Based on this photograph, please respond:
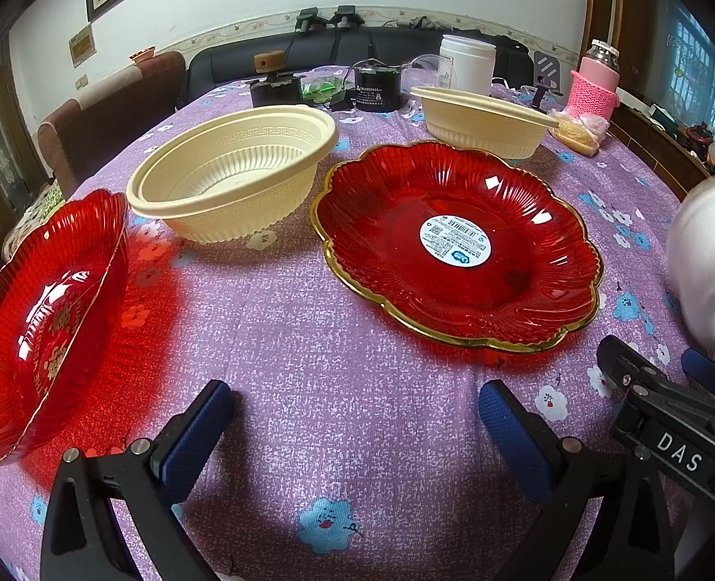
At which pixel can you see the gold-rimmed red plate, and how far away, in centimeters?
(458,243), 15.9 centimeters

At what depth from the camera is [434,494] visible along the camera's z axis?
8.5 centimetres

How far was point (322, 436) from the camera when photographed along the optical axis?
9.9 cm

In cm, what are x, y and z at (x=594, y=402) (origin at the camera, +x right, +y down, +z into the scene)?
(11.5, 5.4, 9.9)

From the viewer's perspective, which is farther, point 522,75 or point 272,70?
point 522,75

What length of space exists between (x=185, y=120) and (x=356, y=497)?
49.5cm

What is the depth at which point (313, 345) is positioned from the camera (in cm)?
12.4

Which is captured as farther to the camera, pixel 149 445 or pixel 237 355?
pixel 237 355

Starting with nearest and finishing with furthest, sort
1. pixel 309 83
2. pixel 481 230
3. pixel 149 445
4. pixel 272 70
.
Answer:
pixel 149 445 → pixel 481 230 → pixel 272 70 → pixel 309 83

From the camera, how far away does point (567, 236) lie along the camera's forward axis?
14.2cm

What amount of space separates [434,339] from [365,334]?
0.04 meters

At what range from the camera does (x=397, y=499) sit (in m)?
0.08

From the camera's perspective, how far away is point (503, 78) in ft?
3.28

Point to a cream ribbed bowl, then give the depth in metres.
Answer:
(232, 167), 0.214 metres

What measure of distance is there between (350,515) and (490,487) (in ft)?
0.18

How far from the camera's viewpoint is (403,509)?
0.08 metres

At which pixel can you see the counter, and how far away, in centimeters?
(358, 357), 12.0 centimeters

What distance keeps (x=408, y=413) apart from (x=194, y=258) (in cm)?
14.6

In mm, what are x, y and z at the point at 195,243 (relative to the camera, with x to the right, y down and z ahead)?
(-104, -31, 165)

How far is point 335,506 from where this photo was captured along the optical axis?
0.08 m

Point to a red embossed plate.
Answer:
(49,319)
